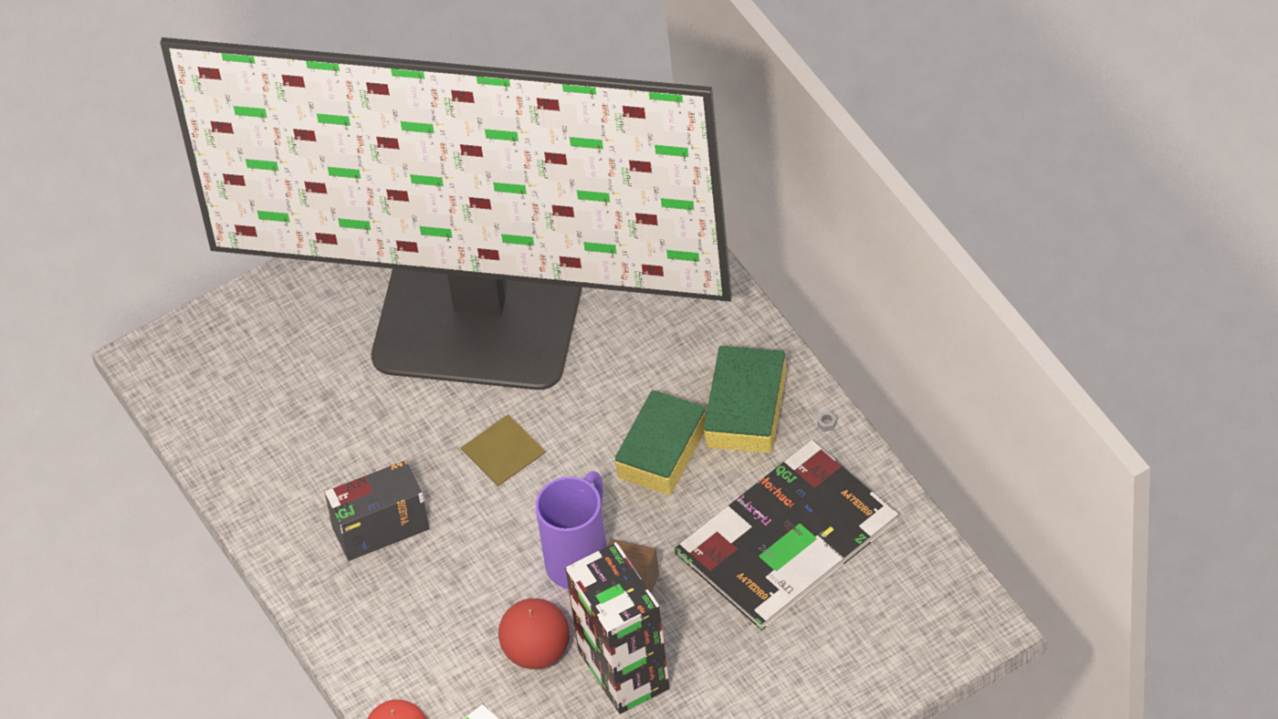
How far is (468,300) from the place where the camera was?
528.8 centimetres

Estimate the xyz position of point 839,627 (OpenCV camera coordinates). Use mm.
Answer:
(215, 288, 5037)

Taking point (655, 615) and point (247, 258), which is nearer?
point (655, 615)

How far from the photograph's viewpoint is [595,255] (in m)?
5.158

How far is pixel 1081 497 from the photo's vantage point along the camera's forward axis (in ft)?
16.461

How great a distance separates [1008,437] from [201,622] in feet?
4.699

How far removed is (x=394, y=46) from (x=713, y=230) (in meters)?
1.702

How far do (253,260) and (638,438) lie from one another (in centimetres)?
146.0

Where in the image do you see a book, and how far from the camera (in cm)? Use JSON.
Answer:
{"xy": [786, 535], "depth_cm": 509.6}

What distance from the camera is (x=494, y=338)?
17.337 ft

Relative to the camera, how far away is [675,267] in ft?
16.900

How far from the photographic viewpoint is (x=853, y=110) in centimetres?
657.1

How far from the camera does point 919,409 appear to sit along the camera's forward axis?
211.00 inches

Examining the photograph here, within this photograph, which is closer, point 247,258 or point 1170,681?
point 1170,681

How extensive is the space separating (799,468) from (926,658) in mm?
277

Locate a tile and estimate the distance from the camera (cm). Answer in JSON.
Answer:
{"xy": [503, 450], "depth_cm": 520.2}

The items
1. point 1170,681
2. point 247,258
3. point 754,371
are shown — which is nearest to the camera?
point 754,371

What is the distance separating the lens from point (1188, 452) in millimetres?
6192

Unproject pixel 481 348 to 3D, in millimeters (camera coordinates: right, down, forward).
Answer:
(-177, -13, 5278)
